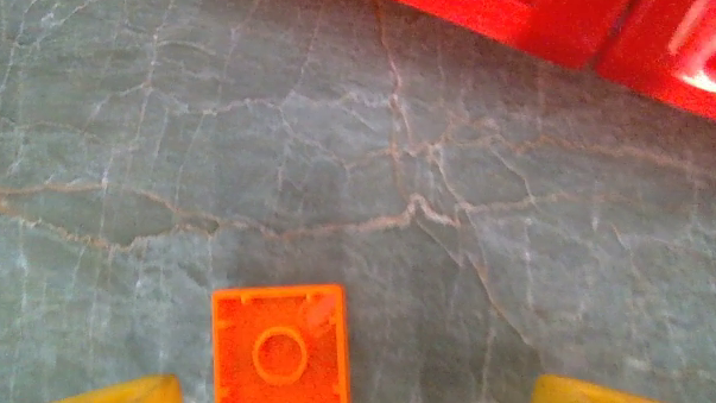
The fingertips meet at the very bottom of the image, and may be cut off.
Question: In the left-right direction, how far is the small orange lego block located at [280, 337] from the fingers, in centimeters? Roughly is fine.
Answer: left: 2 cm

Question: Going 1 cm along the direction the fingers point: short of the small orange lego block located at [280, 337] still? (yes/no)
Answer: yes

